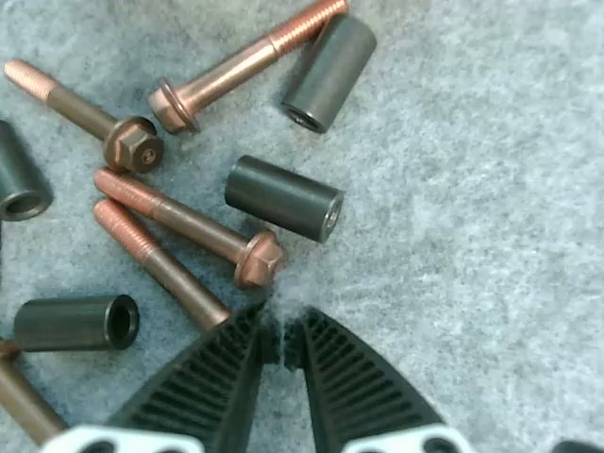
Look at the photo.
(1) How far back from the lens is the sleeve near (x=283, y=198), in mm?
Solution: 124 millimetres
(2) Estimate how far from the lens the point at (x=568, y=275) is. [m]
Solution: 0.127 metres
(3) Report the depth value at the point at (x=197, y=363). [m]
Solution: 0.096 metres
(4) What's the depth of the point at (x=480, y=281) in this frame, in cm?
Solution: 13.1 centimetres
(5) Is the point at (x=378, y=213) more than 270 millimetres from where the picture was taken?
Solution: no
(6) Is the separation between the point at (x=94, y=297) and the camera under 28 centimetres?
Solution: yes
